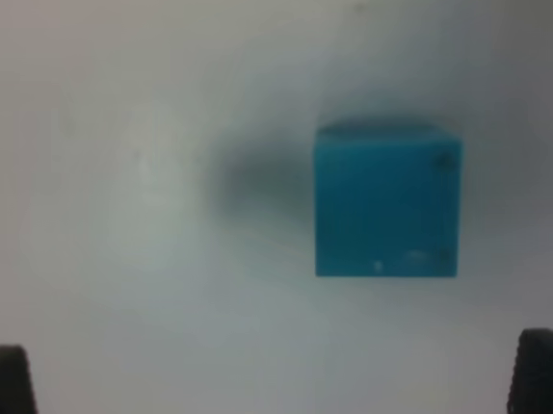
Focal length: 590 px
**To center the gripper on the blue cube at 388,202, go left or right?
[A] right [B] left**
A

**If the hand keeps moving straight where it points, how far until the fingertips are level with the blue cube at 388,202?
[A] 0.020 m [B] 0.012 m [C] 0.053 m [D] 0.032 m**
C

